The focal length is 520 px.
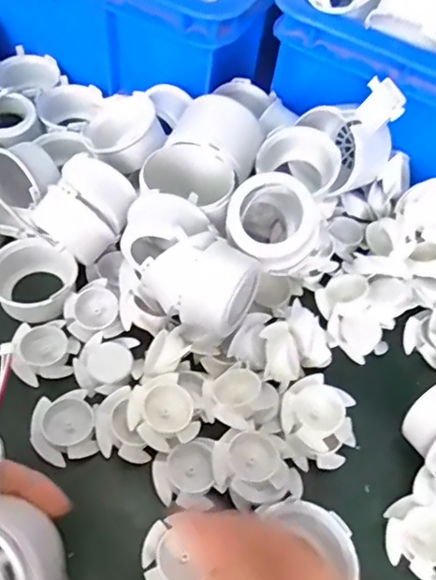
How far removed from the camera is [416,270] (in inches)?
14.50

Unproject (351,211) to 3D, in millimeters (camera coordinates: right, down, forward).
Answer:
(100, -58, 395)

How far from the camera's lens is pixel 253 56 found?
1.364ft

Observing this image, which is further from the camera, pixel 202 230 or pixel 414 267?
pixel 414 267

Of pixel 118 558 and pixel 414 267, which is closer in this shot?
pixel 118 558

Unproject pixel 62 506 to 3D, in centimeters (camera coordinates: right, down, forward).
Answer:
(-6.8, 9.5, 22.5)

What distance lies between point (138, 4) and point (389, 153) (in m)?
0.199

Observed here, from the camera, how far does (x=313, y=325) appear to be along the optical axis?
312 mm

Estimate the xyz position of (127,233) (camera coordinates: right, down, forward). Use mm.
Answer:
(-53, -33, 307)

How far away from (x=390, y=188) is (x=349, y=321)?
103 millimetres

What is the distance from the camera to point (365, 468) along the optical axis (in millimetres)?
303

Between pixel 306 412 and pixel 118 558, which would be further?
pixel 306 412

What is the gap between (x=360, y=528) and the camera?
285mm

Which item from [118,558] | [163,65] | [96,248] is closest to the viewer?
[118,558]

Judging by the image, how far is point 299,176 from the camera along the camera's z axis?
384mm

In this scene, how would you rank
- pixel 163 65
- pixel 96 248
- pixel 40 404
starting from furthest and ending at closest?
pixel 163 65
pixel 96 248
pixel 40 404

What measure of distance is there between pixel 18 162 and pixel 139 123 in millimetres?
86

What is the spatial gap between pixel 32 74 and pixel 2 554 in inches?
15.89

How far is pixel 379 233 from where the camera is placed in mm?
382

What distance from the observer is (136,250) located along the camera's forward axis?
12.13 inches

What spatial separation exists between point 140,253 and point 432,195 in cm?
20.0

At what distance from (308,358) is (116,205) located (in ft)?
0.490

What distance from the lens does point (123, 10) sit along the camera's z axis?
364mm
